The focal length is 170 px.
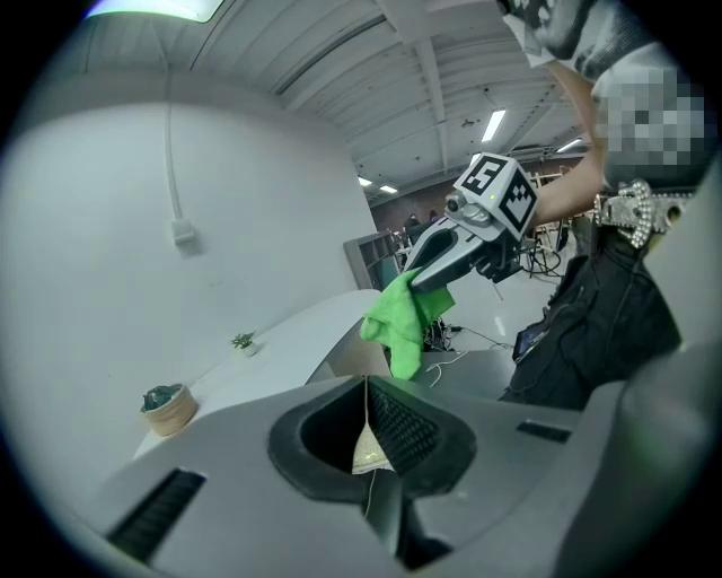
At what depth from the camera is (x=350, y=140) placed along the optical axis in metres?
2.094

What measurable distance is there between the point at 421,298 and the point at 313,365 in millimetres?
343

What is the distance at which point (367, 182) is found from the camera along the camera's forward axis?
3385mm

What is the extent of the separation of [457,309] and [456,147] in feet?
12.702

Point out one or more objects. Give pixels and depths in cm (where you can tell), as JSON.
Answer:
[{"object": "tiny plant", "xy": [243, 341], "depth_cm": 56.0}, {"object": "pot", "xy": [168, 409]}, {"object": "cloth", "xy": [398, 326], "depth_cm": 20.1}, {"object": "bench", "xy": [293, 339], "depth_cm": 60.8}]

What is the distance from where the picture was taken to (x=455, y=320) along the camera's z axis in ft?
6.594

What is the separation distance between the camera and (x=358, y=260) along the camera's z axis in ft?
4.855

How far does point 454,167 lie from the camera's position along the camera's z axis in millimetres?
4046

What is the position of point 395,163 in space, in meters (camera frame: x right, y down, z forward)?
(0.818, -3.036, 3.480)

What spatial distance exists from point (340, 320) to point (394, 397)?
0.574 metres

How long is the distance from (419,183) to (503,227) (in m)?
5.772

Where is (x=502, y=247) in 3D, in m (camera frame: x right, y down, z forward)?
(0.163, -0.049, 0.160)

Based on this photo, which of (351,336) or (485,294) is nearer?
(351,336)

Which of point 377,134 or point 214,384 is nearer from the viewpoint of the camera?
point 214,384

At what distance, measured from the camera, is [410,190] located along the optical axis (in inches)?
187.45

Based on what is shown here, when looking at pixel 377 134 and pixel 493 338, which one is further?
pixel 377 134

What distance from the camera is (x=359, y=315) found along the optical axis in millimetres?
624

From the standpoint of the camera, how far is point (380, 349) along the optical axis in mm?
853
